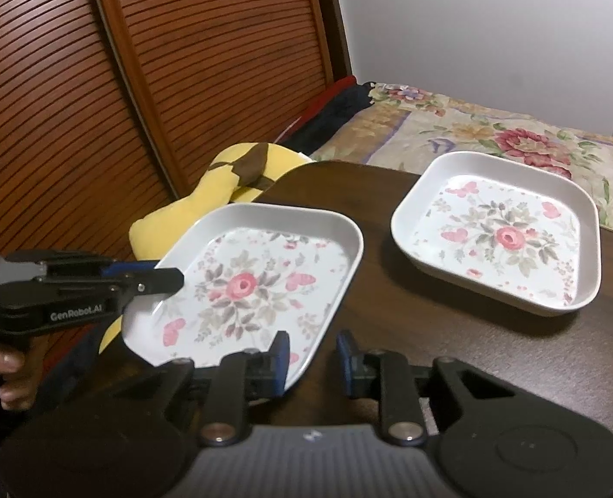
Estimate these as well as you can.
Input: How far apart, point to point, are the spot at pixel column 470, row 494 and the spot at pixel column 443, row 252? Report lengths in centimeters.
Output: About 18.2 cm, straight-line.
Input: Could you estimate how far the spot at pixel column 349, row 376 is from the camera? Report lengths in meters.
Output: Roughly 0.096 m.
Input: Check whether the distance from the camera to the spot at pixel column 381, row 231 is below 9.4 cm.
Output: no
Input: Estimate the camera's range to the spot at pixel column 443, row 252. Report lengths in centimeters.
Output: Maybe 20.0 cm.
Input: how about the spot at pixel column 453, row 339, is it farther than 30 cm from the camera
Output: no
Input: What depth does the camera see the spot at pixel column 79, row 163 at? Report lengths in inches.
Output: Looks like 21.3 in.
